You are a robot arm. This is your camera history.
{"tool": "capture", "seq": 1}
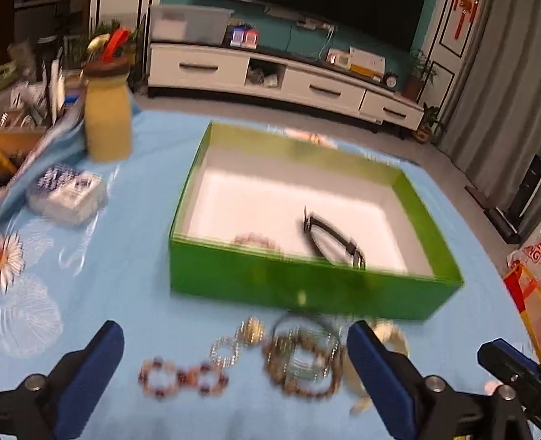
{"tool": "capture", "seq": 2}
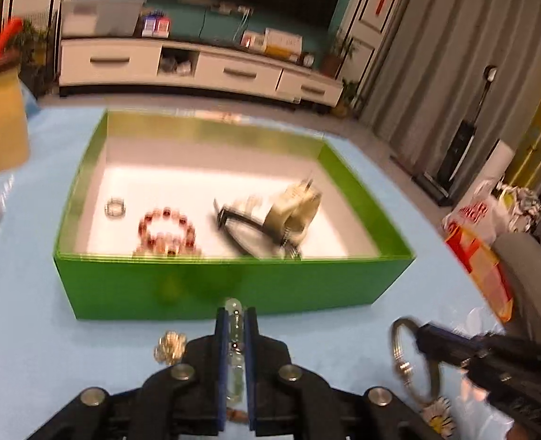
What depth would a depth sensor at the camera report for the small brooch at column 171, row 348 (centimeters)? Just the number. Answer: 16.8
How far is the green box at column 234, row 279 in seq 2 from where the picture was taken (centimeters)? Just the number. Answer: 17.6
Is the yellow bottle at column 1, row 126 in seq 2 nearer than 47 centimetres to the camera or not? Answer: yes
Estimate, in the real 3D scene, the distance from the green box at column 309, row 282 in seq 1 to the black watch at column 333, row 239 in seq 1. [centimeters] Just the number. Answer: 12.9
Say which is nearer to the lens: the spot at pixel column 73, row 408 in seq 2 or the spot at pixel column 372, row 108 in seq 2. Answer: spot at pixel column 73, row 408 in seq 2
